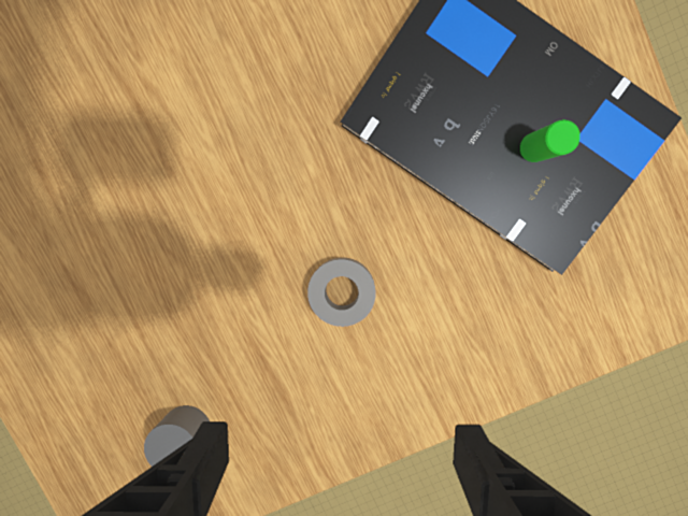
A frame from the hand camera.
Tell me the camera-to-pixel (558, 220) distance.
36.9cm.
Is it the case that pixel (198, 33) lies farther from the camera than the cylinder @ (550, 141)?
Yes.
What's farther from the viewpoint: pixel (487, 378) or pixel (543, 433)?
Pixel (543, 433).
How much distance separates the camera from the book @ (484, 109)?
36.1cm.
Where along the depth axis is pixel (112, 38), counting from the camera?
38.7cm.
